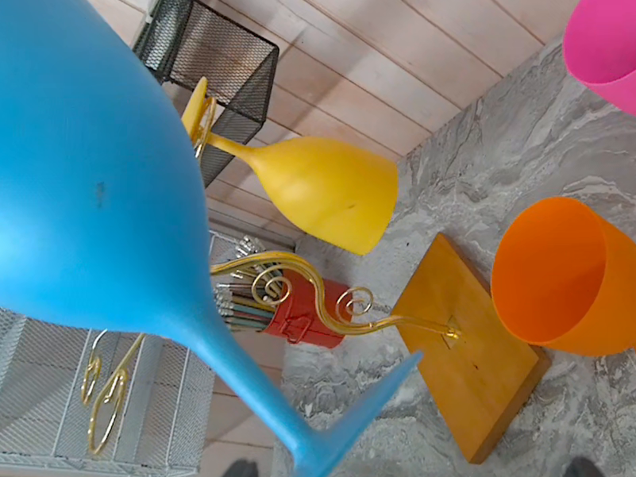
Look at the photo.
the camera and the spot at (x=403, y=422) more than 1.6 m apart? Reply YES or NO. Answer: NO
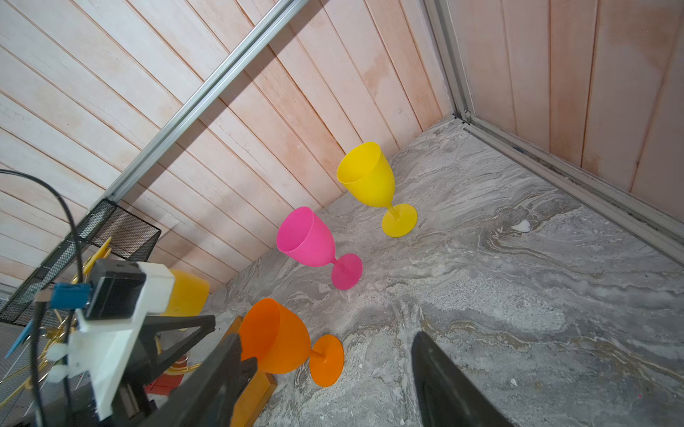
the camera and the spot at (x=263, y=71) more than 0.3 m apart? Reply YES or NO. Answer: YES
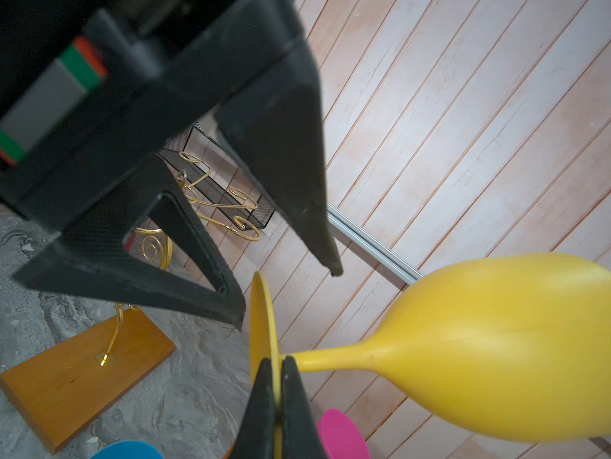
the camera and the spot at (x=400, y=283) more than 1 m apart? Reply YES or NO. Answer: NO
